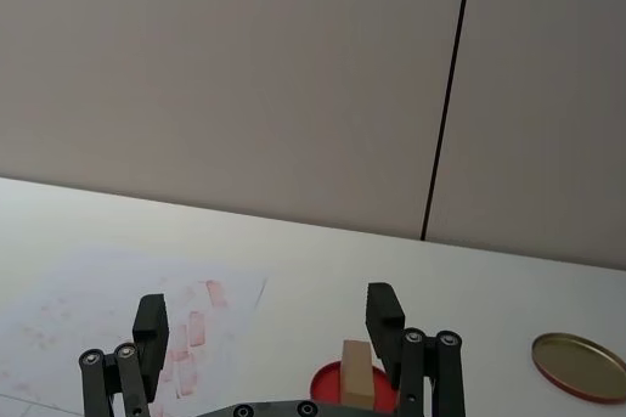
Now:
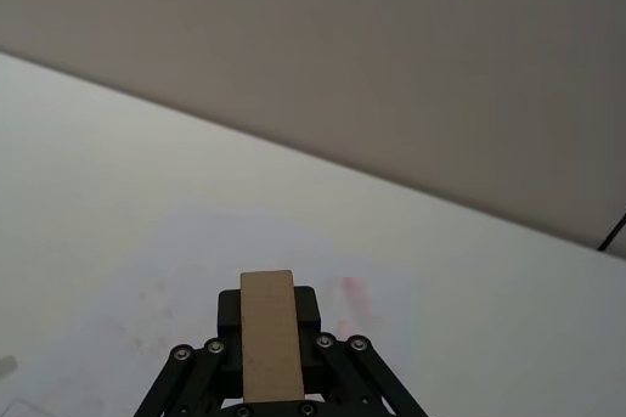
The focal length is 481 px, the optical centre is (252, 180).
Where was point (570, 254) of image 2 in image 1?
[387, 247]
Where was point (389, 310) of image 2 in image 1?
[240, 296]
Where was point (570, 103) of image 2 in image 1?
[353, 134]
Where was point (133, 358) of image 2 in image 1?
[34, 345]
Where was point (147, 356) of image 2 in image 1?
[45, 343]
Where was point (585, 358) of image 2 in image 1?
hidden
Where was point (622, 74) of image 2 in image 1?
[375, 109]
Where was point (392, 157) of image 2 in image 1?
[251, 198]
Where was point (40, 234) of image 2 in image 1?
out of view
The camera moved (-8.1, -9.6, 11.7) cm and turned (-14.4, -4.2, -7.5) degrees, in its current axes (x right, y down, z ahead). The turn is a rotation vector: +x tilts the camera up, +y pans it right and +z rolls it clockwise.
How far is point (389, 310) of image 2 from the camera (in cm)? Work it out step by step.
In image 1: (240, 296)
Lens distortion: small
With the camera's turn undone = (240, 296) rotated by (14.4, 4.2, 7.5) degrees = (268, 173)
Parallax in y = 173 - 310 = -137 px
Pixels from centre = 173 - 180 = -7 px
Depth = (focal length * move down - pixels from centre * move ahead) / parallax = (481 * (-9.6) - (-7) * 11.7) / (-137) = (-4617.6 - (-81.9)) / (-137) = -4535.7 / (-137) = 33.1 cm
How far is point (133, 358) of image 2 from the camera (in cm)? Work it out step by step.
In image 1: (34, 345)
Lens distortion: small
With the camera's turn undone = (34, 345) rotated by (14.4, 4.2, 7.5) degrees = (73, 191)
Parallax in y = 191 - 358 = -167 px
Pixels from centre = 191 - 180 = 11 px
Depth = (focal length * move down - pixels from centre * move ahead) / parallax = (481 * (-9.6) - 11 * 11.7) / (-167) = (-4617.6 - 128.7) / (-167) = -4746.3 / (-167) = 28.4 cm
